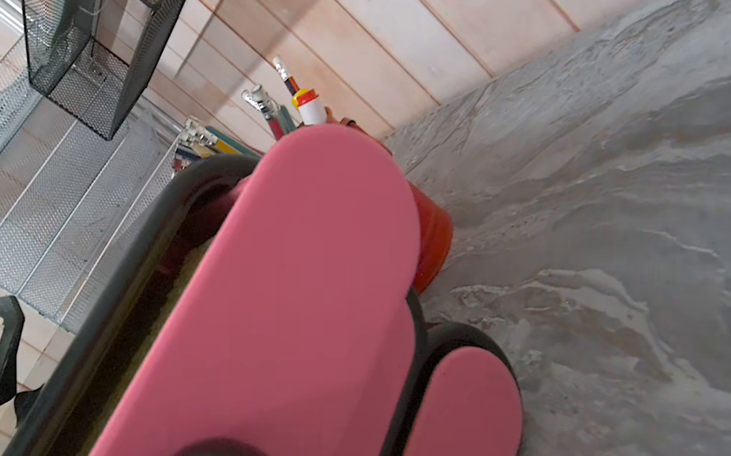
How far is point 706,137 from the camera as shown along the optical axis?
0.883ft

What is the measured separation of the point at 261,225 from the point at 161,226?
6.3 cm

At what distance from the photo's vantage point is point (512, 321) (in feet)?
0.938

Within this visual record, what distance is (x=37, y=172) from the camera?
1.900 feet

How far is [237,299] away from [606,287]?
0.660ft

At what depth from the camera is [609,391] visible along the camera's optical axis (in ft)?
0.752

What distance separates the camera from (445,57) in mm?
514

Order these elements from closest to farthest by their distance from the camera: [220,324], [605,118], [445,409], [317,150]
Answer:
[220,324] → [317,150] → [445,409] → [605,118]

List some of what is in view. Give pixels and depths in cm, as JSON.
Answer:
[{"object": "drawer", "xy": [311, 267], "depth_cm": 11.7}]

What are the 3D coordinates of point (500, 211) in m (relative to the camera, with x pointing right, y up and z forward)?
(0.079, 0.010, 0.344)

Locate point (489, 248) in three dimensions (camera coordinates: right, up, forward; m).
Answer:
(0.070, -0.012, 0.332)

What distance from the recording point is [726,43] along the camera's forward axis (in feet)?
0.959

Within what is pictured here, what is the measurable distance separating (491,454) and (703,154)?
15.5cm

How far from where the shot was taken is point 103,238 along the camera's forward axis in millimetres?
661

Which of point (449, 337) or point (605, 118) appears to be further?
point (605, 118)

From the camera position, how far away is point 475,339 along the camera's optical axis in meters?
0.229

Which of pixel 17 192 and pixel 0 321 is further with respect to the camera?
pixel 17 192
